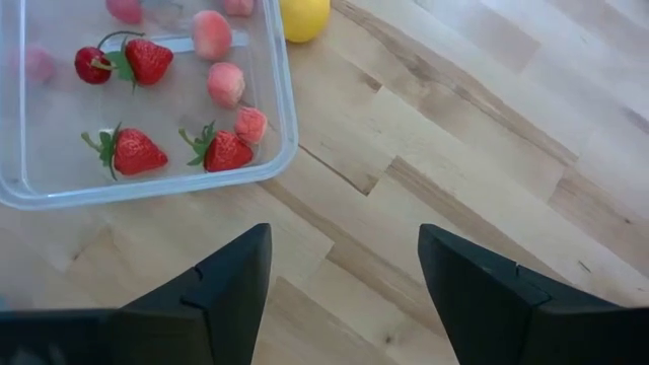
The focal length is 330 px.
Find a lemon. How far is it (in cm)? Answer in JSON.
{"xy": [305, 28], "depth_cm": 25.7}
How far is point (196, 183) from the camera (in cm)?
18.7
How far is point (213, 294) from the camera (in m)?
0.061
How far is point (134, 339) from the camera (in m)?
0.037
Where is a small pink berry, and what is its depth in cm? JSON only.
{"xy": [226, 82], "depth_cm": 24.2}
